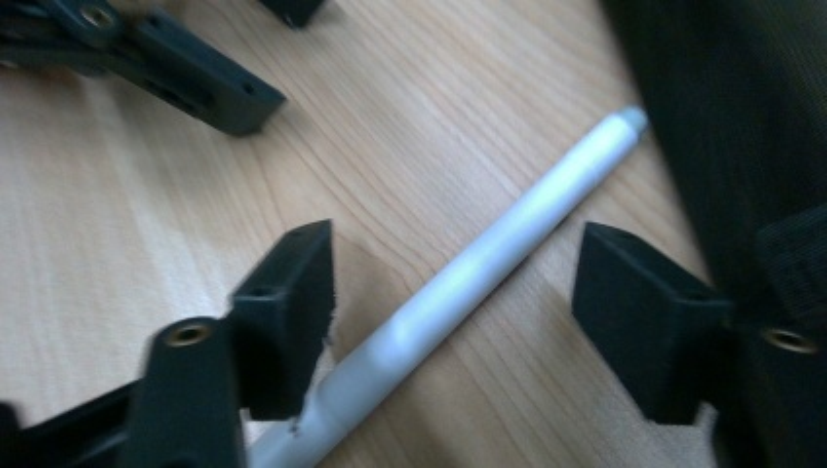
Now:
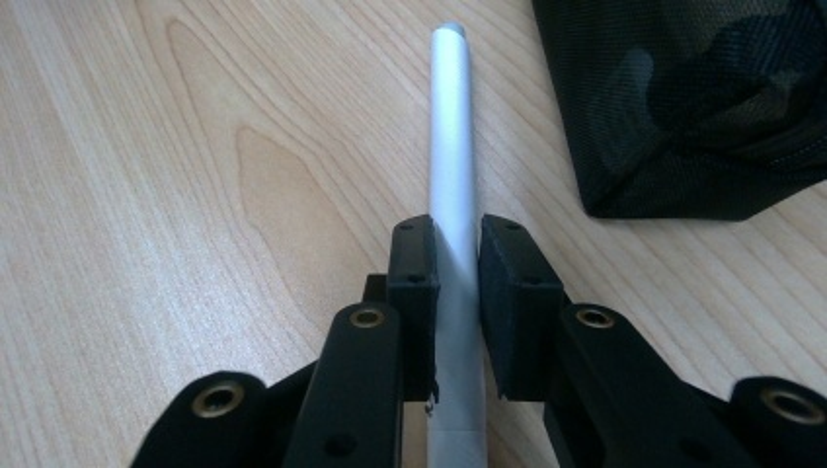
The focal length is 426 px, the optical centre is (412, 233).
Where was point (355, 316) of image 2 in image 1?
on the gripper
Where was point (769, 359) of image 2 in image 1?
out of view
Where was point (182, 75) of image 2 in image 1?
[263, 172]
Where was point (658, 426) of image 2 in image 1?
on the gripper
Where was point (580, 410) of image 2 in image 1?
on the gripper
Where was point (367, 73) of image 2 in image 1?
[462, 171]
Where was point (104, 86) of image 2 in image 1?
[181, 185]
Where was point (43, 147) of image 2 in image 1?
[119, 254]
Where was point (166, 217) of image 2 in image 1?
hidden
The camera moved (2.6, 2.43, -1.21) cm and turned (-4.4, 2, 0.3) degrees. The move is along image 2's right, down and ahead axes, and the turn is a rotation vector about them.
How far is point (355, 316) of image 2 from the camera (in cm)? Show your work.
Same point in image 1: it moves with the camera, so can't triangulate
Estimated depth ~ 7.2 cm
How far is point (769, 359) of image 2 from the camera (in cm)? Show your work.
Same point in image 1: out of view, so can't triangulate
Estimated depth ~ 10.4 cm
